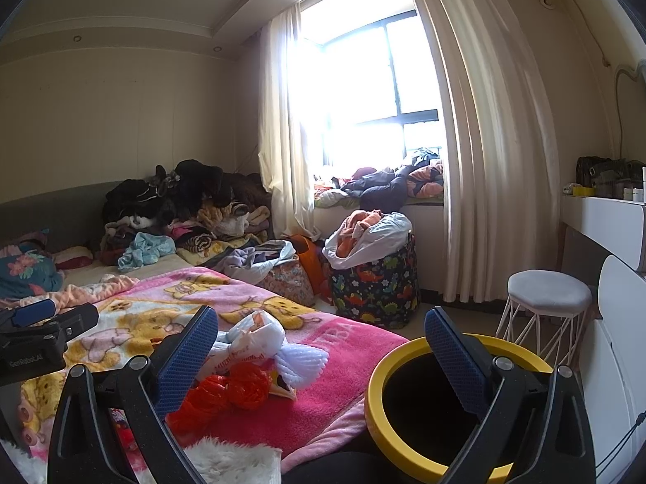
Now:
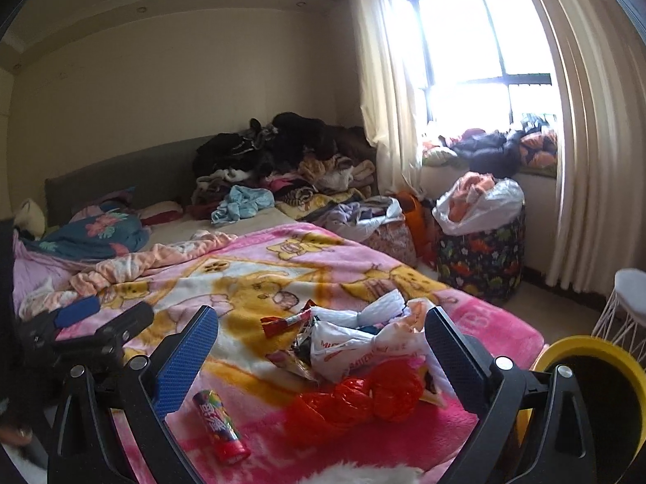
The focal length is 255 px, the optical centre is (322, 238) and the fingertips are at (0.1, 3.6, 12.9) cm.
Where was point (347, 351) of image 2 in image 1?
[211, 357]
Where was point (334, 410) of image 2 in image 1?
[199, 399]
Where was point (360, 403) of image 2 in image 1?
[216, 391]
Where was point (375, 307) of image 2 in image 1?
[238, 326]
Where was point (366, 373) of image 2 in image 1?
[224, 371]
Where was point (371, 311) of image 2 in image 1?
[235, 330]
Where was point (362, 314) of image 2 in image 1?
[229, 332]
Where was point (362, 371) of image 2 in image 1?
[224, 373]
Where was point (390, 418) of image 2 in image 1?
[241, 403]
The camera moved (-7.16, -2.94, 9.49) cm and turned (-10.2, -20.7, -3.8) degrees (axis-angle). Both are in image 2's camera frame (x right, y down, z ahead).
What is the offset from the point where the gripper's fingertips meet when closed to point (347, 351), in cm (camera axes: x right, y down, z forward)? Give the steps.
In image 1: (211, 357)
Lens distortion: too large to triangulate
Estimated depth ≈ 27.1 cm
Right of the camera ≈ 2.9 cm
Down from the camera ≈ 13.0 cm
From the fingertips = (right, down, depth) - fingertips = (2.9, 13.0, 27.1) - (0.1, 3.6, 12.9) = (2.8, 9.4, 14.2) cm
Would the fingertips close on that exact spot? no
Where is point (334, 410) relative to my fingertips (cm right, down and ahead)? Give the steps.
In image 1: (199, 399)
Lens distortion: too large to triangulate
Estimated depth ≈ 20.1 cm
Right of the camera ≈ 1.2 cm
Down from the camera ≈ 16.3 cm
From the fingertips = (right, down, depth) - fingertips = (1.2, 16.3, 20.1) - (0.1, 3.6, 12.9) = (1.1, 12.7, 7.2) cm
Would the fingertips close on that exact spot? no
